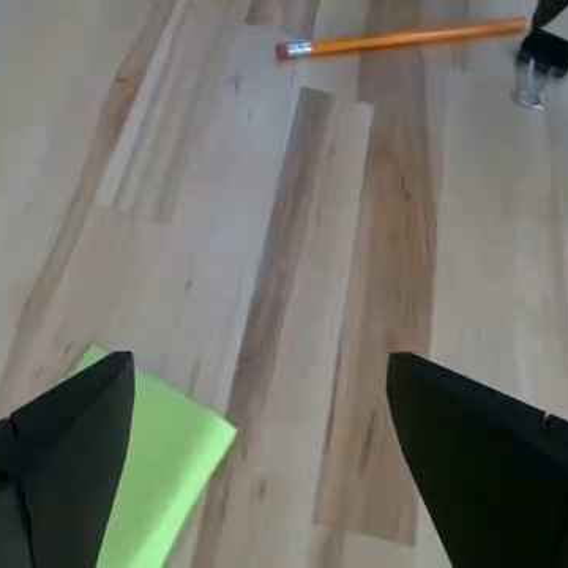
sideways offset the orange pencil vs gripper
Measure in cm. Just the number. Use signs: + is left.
-18.1
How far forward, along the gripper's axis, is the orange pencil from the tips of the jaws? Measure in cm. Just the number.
28.7
